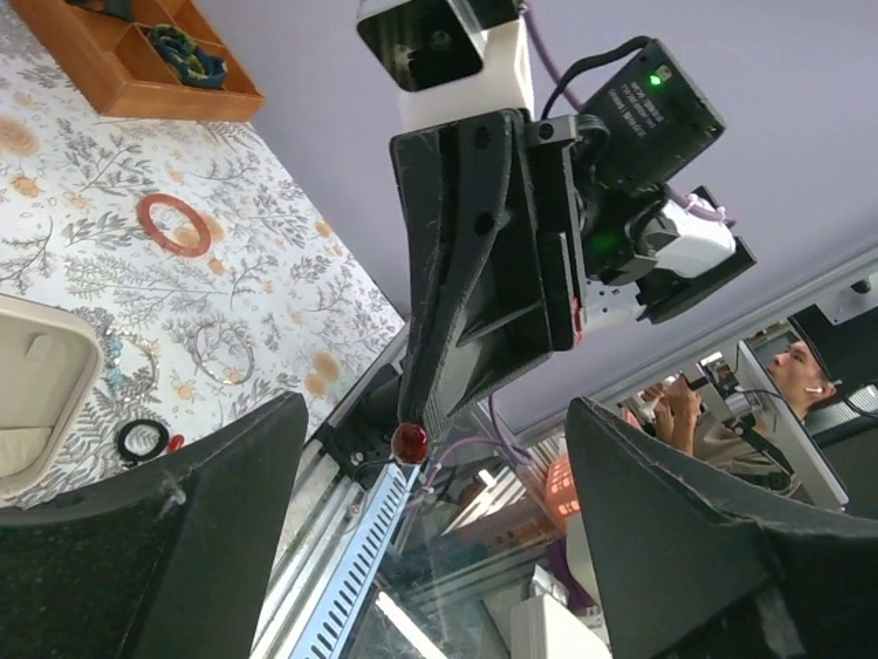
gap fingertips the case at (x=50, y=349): 231 millimetres
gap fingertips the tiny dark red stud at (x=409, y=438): 26 millimetres
